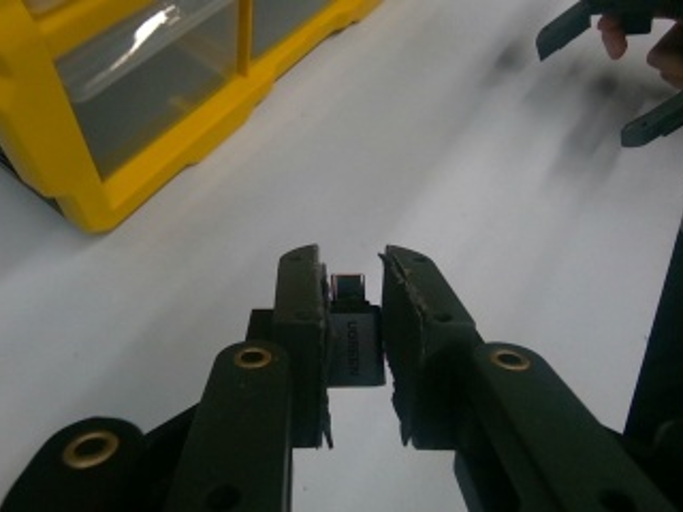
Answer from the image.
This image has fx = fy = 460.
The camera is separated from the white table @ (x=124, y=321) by 230 mm.
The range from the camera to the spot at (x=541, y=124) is 365 mm.
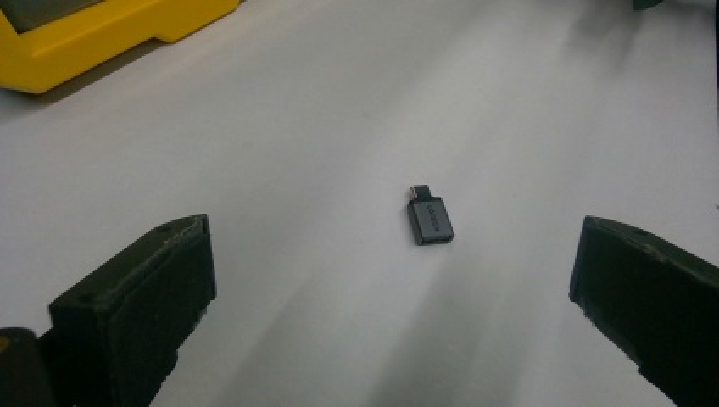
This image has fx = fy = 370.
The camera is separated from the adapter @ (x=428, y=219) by 149 mm.
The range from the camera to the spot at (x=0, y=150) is 150 mm.
